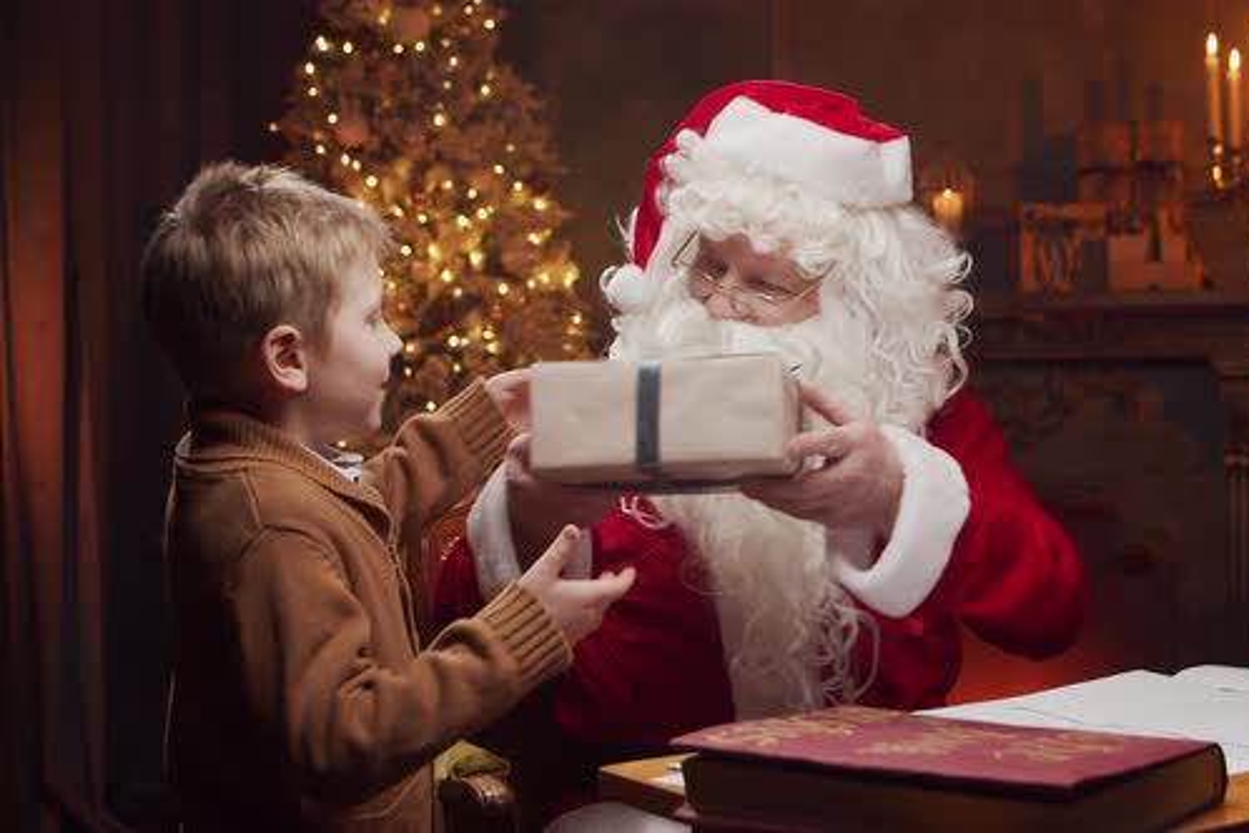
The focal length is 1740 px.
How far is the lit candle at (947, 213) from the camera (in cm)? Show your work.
Endpoints: (950, 187), (951, 232)
Physical span ≈ 13.0 cm
Apparent span = √((951 − 950)² + (232 − 187)²) = 45 px
Distance from the camera = focal length × physical span / apparent span = 1740 × 13.0 / 45 = 502.7 cm
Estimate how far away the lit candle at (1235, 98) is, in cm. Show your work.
Endpoints: (1235, 48), (1234, 148)
Physical span ≈ 26.5 cm
Apparent span = √((1235 − 1234)² + (148 − 48)²) = 100 px
Distance from the camera = focal length × physical span / apparent span = 1740 × 26.5 / 100 = 461.1 cm
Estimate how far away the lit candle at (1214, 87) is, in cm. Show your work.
Endpoints: (1212, 32), (1215, 141)
Physical span ≈ 29.3 cm
Apparent span = √((1215 − 1212)² + (141 − 32)²) = 109 px
Distance from the camera = focal length × physical span / apparent span = 1740 × 29.3 / 109 = 467.7 cm
